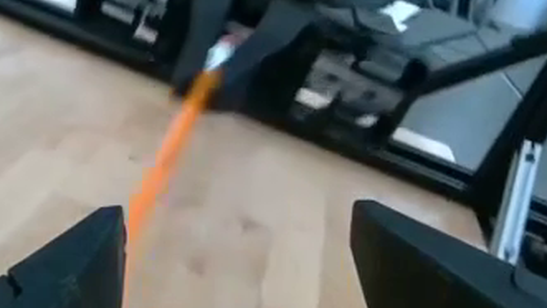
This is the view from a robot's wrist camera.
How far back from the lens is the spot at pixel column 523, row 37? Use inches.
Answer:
It's about 24 inches away.
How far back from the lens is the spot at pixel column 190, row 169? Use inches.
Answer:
It's about 21 inches away.
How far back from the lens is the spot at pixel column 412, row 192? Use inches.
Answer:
It's about 27 inches away.
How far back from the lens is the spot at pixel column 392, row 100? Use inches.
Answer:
It's about 11 inches away.
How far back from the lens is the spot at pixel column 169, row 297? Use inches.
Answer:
It's about 15 inches away.
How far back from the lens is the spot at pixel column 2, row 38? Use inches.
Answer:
It's about 24 inches away.
